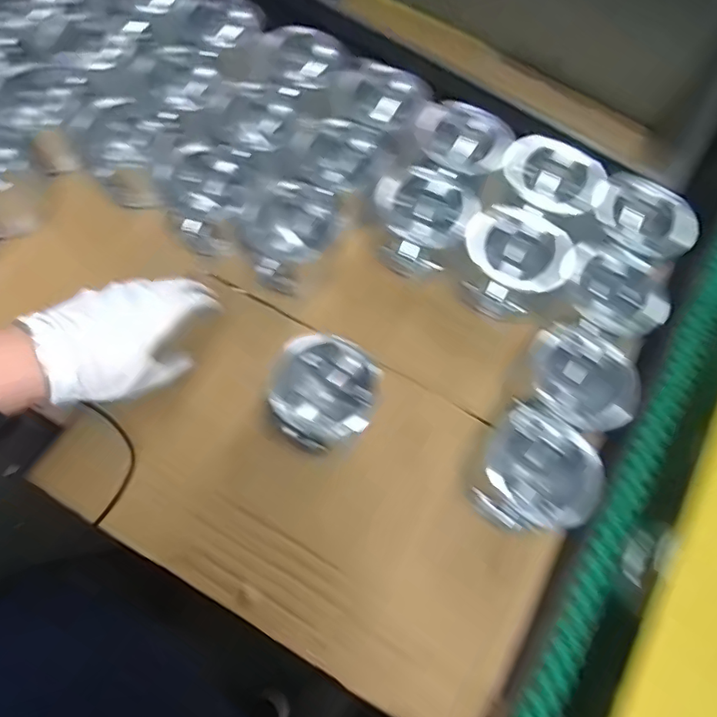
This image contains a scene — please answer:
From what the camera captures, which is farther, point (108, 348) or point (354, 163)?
point (354, 163)

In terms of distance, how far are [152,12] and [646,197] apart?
75.3cm

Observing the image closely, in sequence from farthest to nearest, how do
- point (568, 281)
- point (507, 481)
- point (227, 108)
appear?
1. point (227, 108)
2. point (568, 281)
3. point (507, 481)

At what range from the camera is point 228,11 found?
77.1 cm

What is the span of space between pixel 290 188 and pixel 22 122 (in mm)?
354

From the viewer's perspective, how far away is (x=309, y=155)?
0.698 meters

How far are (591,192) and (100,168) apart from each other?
0.643 metres

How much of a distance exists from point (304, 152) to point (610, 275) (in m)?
0.422

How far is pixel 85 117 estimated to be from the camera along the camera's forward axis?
66.2 centimetres

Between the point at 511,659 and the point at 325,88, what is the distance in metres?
0.732

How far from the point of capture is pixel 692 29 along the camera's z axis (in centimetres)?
142.9

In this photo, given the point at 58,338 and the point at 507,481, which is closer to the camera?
the point at 58,338

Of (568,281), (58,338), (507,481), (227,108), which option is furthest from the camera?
(227,108)

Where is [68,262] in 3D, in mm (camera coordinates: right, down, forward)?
(-391, -129, 710)

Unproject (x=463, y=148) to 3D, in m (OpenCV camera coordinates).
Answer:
(0.151, -0.302, 0.758)

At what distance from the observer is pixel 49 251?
2.290 ft

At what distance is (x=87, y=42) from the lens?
0.766m

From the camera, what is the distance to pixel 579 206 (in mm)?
668

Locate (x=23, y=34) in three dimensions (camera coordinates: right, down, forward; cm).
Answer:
(-47.0, -45.4, 74.0)

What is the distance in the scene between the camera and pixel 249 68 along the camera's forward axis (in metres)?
0.742

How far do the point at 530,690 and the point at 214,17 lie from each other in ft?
3.067

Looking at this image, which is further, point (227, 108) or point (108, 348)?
point (227, 108)

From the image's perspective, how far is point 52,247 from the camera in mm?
699
